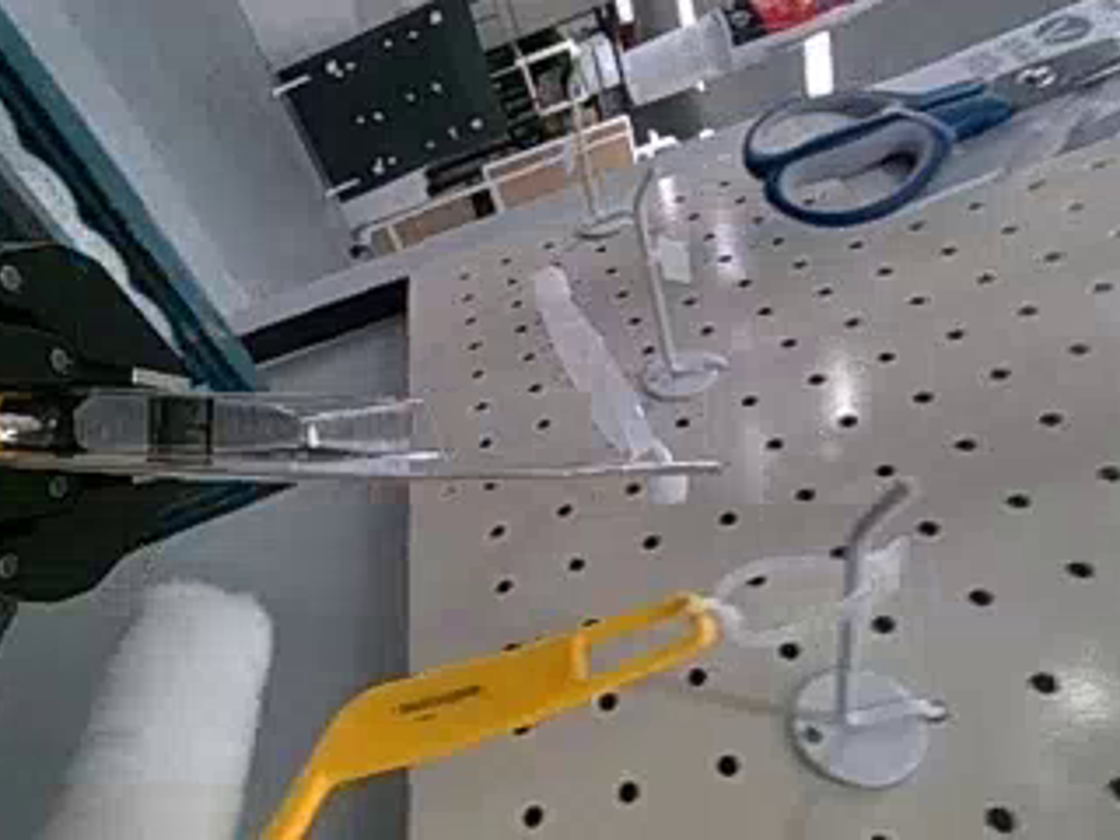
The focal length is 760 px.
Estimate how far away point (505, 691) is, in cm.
17.4
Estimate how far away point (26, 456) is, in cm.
10.9
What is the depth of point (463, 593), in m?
0.293
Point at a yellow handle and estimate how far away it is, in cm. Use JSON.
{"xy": [453, 719], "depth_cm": 17.2}
